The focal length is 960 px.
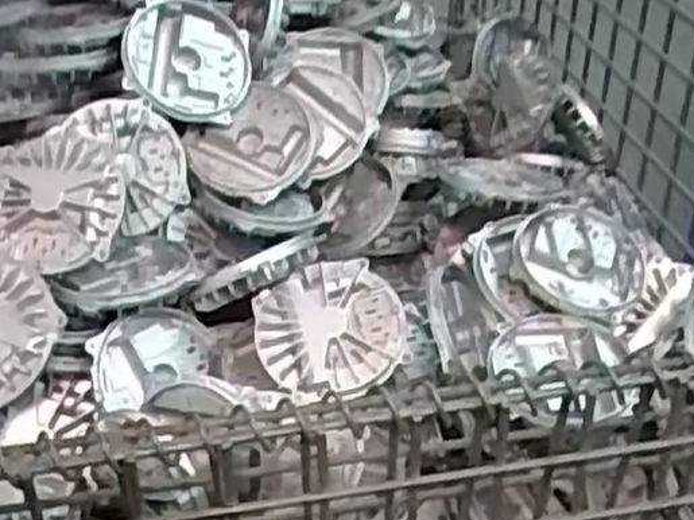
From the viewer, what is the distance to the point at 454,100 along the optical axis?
3.135ft

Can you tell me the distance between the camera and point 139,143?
0.767m

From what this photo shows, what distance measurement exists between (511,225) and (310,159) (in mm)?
173

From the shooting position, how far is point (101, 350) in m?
0.690

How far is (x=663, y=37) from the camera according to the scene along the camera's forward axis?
2.853 ft

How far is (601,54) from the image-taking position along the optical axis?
0.983m

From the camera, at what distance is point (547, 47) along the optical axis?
1.053 metres

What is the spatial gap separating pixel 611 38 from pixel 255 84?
379 mm

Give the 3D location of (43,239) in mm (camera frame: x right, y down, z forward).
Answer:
(-232, -16, 730)

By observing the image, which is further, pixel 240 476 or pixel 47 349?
pixel 47 349

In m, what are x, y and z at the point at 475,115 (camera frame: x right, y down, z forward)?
(0.127, -0.144, 0.957)

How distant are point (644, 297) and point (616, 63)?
289 mm

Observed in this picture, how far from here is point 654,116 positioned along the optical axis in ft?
2.954

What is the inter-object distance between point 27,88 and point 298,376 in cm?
35.9

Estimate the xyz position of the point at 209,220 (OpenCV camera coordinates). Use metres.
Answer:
(-0.112, -0.032, 0.778)

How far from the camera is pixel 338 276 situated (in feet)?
2.300

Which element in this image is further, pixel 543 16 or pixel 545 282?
pixel 543 16

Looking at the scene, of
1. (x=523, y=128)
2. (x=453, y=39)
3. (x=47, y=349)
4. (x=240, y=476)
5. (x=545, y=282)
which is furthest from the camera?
(x=453, y=39)

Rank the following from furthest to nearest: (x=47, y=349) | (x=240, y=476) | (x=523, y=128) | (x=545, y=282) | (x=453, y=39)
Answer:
1. (x=453, y=39)
2. (x=523, y=128)
3. (x=545, y=282)
4. (x=47, y=349)
5. (x=240, y=476)

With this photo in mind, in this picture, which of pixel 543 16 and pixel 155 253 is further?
pixel 543 16

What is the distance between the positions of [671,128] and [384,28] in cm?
28.3

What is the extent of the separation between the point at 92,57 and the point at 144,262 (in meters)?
0.239

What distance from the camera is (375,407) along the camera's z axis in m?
0.517
